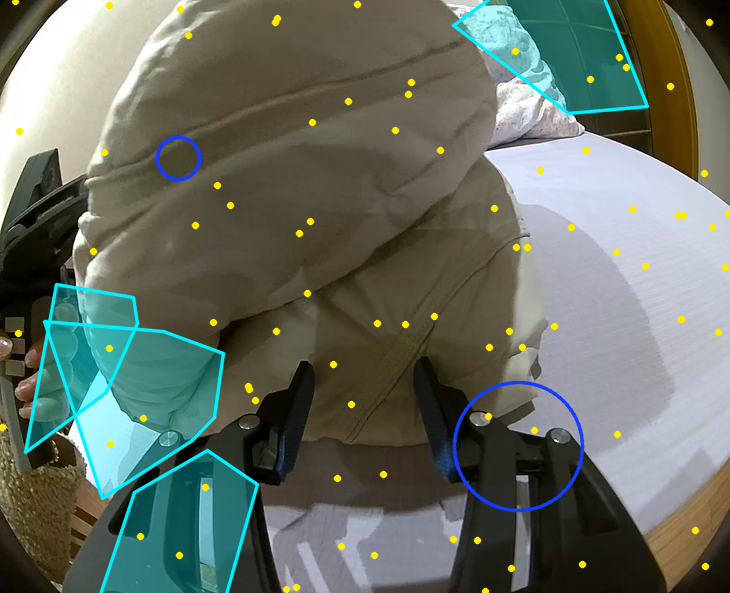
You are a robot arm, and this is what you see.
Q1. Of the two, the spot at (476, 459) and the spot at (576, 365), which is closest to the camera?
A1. the spot at (476, 459)

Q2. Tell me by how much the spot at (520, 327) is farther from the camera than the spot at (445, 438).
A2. around 4.1cm

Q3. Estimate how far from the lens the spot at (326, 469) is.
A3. around 13.0cm

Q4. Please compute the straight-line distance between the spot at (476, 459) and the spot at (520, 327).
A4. around 7.0cm

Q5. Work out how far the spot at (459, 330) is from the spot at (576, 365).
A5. around 7.3cm

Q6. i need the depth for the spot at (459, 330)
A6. around 11.6cm

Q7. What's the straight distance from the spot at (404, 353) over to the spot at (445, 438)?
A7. around 5.1cm

